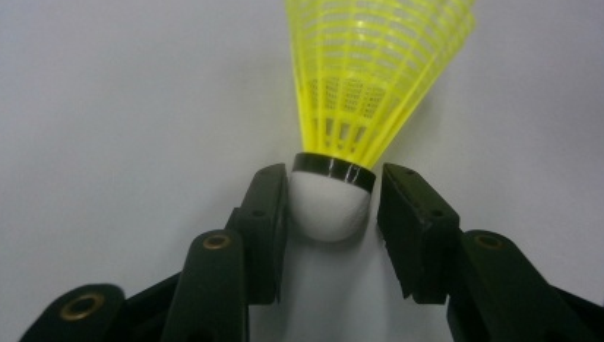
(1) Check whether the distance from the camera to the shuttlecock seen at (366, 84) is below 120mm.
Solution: yes
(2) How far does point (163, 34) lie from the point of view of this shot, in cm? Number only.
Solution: 14.8
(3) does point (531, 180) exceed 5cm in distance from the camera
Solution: yes
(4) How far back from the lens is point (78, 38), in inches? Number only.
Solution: 5.6
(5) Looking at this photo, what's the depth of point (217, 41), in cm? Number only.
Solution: 14.8
